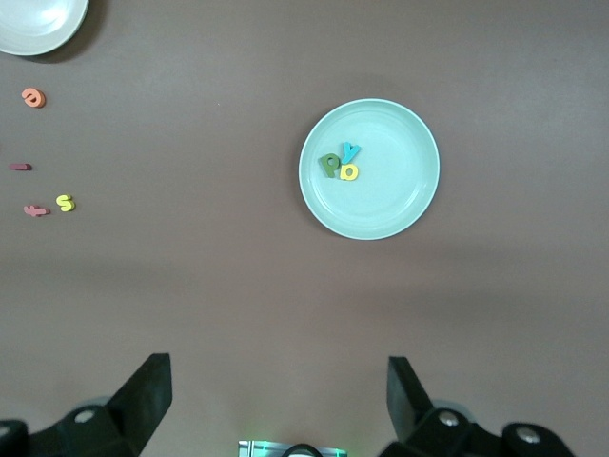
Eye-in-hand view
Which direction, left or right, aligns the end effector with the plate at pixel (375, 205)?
Right
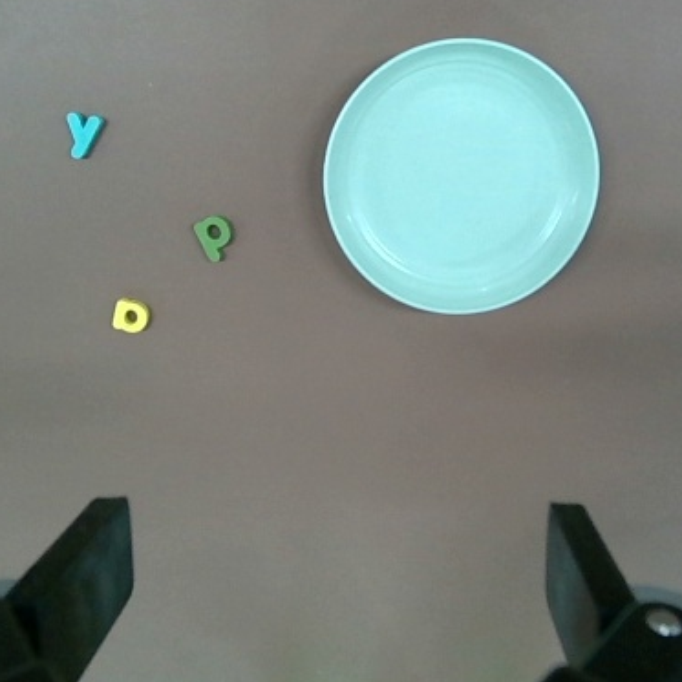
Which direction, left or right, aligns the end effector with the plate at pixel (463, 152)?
Right
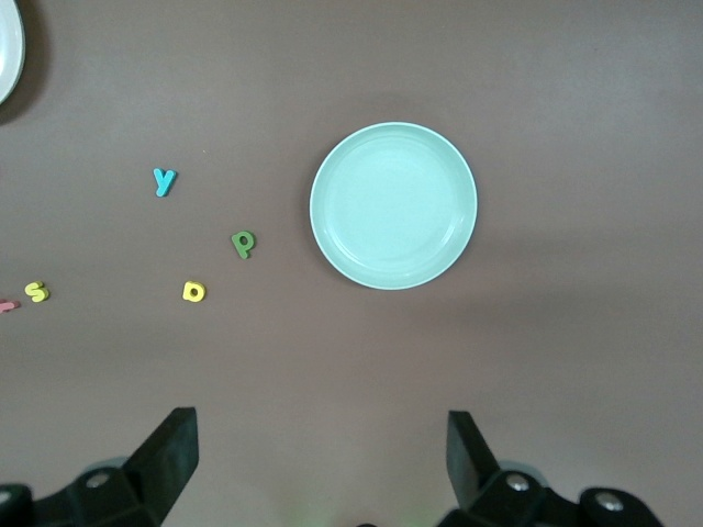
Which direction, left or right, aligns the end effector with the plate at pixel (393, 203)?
Right
